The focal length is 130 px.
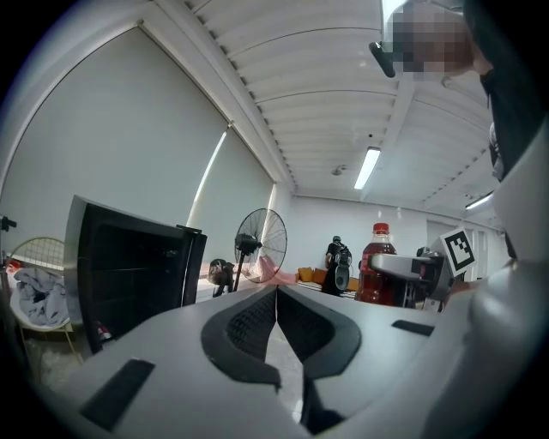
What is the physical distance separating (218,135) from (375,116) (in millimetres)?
2201

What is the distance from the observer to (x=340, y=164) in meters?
2.533

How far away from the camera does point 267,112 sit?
5.620 ft

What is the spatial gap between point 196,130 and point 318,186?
3.385 m

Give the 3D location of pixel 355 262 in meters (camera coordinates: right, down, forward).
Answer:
(2.154, 1.178, 3.098)

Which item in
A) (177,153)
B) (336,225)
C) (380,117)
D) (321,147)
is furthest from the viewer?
(336,225)

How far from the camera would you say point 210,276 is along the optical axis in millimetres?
1542

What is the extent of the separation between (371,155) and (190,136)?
240.4cm

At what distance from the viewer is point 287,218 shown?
13.151 ft

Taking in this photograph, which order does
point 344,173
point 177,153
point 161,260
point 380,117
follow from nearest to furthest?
point 161,260, point 177,153, point 380,117, point 344,173

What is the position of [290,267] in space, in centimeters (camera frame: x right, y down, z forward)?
(42.0, 142.5, 364.8)

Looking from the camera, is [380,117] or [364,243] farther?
[364,243]

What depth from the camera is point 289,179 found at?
346.9cm

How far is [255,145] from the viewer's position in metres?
2.060

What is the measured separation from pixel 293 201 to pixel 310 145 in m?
2.155

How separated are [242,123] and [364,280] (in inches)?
87.11

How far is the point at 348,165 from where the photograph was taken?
2499 mm

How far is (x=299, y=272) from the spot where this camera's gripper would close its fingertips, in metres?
3.238

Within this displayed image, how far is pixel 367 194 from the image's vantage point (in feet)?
10.843

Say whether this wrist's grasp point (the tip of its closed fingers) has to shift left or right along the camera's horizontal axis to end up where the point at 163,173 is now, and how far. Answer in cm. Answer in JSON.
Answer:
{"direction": "left", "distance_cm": 109.1}

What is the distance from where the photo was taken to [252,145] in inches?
81.25

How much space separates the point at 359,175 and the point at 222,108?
8.171 ft

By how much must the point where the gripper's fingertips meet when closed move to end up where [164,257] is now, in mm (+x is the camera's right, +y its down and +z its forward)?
(-433, 92, 282)

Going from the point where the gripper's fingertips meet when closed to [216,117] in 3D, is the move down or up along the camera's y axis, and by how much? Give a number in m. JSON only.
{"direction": "up", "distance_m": 1.421}

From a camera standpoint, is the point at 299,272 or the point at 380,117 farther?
the point at 299,272

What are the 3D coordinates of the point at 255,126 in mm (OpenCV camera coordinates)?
(-334, -1496, 1805)

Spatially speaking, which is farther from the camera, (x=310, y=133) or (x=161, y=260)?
(x=310, y=133)
